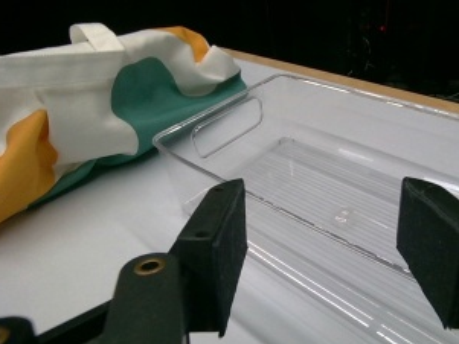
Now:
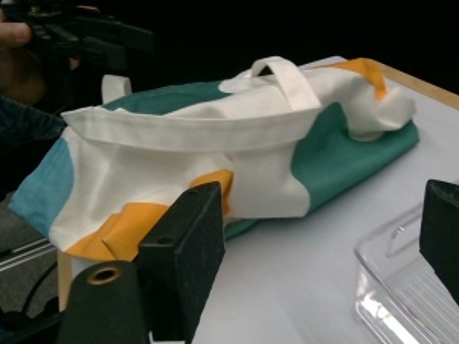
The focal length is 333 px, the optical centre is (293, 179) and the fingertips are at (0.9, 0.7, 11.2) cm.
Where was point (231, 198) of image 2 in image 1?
[51, 138]
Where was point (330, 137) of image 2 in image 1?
[157, 90]
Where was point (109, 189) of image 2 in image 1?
out of view
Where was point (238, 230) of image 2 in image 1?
[79, 179]
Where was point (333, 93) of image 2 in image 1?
[145, 47]
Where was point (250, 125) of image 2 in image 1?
[50, 62]
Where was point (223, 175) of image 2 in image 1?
[37, 116]
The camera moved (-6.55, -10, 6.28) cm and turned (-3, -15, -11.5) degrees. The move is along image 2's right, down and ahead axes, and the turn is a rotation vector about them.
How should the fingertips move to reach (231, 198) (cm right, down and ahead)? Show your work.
Match in image 1: (51, 138)
Lens distortion: small
With the camera's turn undone = (51, 138) rotated by (3, 15, 11.5) degrees = (175, 93)
Parallax in y = 93 - 198 = -105 px
Pixels from centre = 93 - 179 = -86 px
Depth = (focal length * move down - pixels from centre * move ahead) / parallax = (333 * (-10) - (-86) * 6.28) / (-105) = (-3330 - (-540.08)) / (-105) = -2789.92 / (-105) = 26.6 cm
Right of the camera = (x - centre x) * depth / focal length = (231 - 293) * 26.6 / 333 = -5.0 cm
Down from the camera = (y - centre y) * depth / focal length = (198 - 179) * 26.6 / 333 = 1.5 cm
Offset = (right, down, depth) - fingertips = (-5.0, 1.5, 26.6) - (0.9, 0.7, 11.2) = (-5.9, 0.8, 15.4) cm
Is that point where the fingertips would close? no
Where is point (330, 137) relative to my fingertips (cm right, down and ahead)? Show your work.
Match in image 1: (157, 90)
Lens distortion: small
With the camera's turn undone = (157, 90) rotated by (3, 15, 11.5) degrees = (270, 61)
Parallax in y = 61 - 137 = -76 px
Pixels from centre = 61 - 179 = -118 px
Depth = (focal length * move down - pixels from centre * move ahead) / parallax = (333 * (-10) - (-118) * 6.28) / (-76) = (-3330 - (-741.04)) / (-76) = -2588.96 / (-76) = 34.1 cm
Right of the camera = (x - centre x) * depth / focal length = (330 - 293) * 34.1 / 333 = 3.8 cm
Down from the camera = (y - centre y) * depth / focal length = (137 - 179) * 34.1 / 333 = -4.3 cm
Offset = (right, down, depth) - fingertips = (3.8, -4.3, 34.1) - (0.9, 0.7, 11.2) = (2.9, -5.0, 22.9) cm
Is that point where the fingertips would close? no
